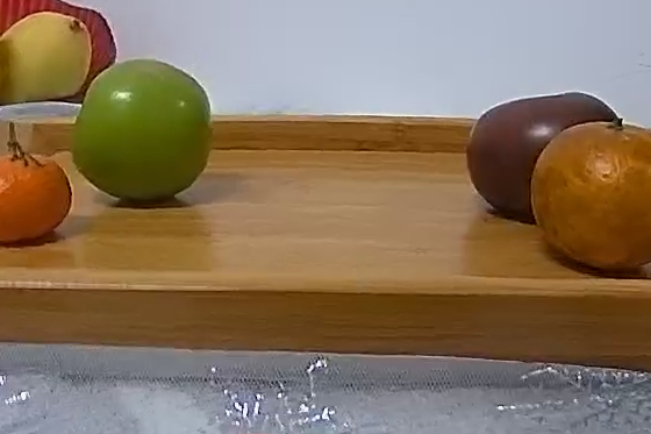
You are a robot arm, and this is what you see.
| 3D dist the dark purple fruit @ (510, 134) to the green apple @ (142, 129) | 142 mm |
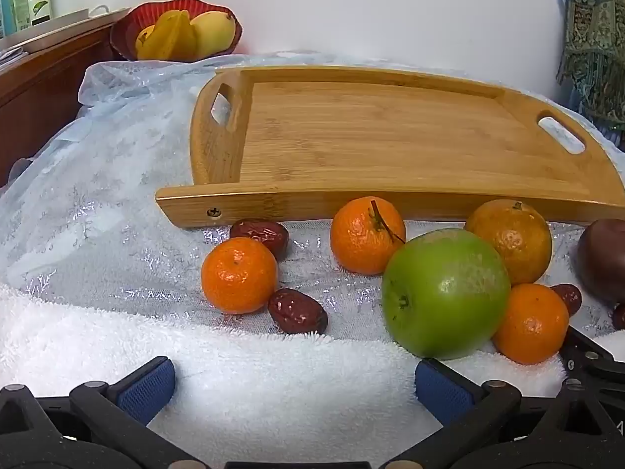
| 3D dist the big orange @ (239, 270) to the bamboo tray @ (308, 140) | 154 mm |
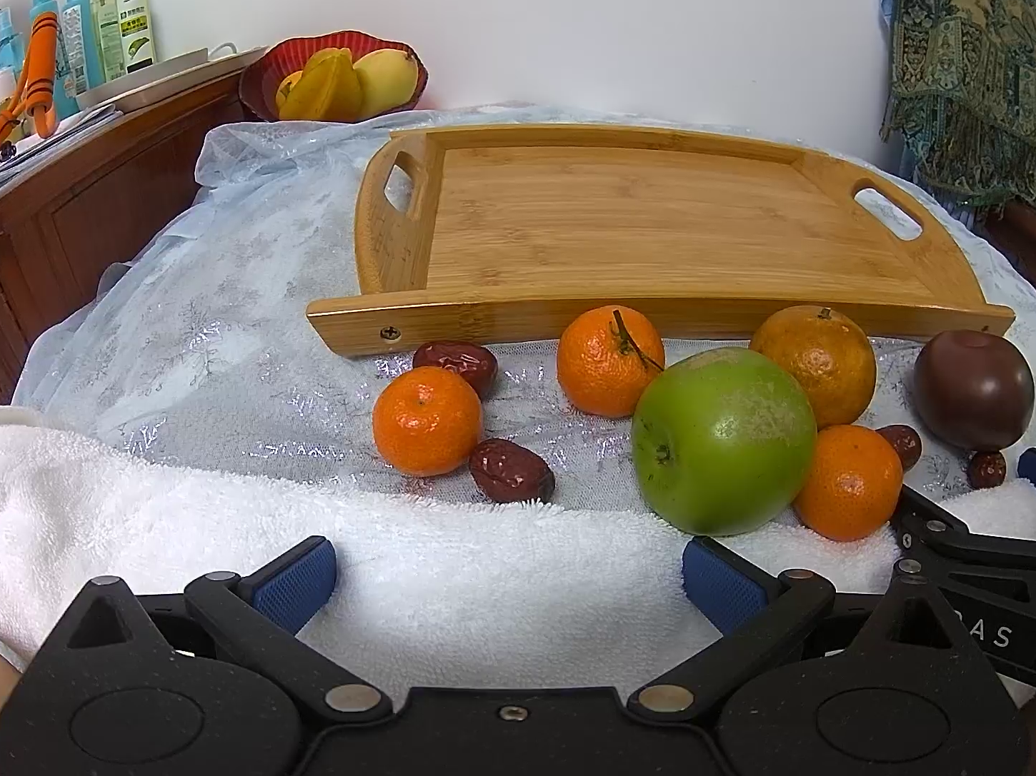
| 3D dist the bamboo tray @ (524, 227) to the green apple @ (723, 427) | 183 mm |
